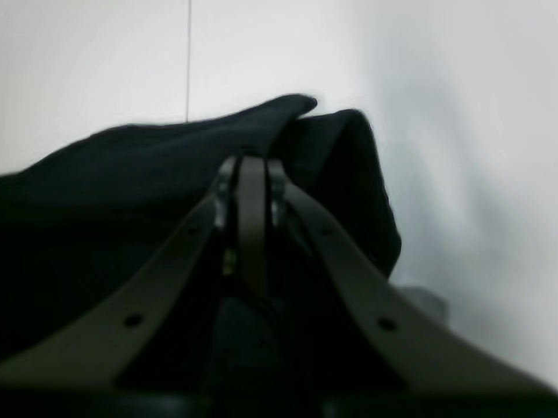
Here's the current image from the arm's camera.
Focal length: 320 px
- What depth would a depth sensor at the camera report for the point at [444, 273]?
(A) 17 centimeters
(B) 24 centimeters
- (B) 24 centimeters
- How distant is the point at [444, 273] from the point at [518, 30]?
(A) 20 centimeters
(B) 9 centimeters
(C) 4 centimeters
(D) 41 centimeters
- (A) 20 centimeters
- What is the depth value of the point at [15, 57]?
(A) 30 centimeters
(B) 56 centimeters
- (A) 30 centimeters
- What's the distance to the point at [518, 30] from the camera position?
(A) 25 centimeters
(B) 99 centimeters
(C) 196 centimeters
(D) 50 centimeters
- (A) 25 centimeters
